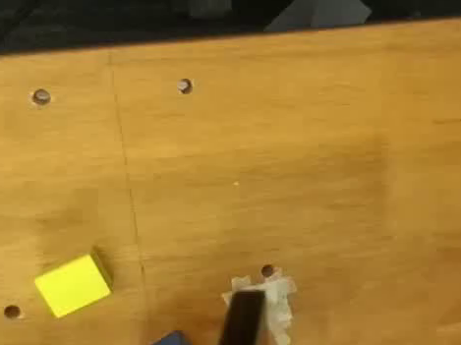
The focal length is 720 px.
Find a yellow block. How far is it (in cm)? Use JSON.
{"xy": [72, 285], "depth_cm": 41.6}
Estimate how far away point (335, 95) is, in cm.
45.3
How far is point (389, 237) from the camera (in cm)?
49.6
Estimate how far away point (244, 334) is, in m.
0.134
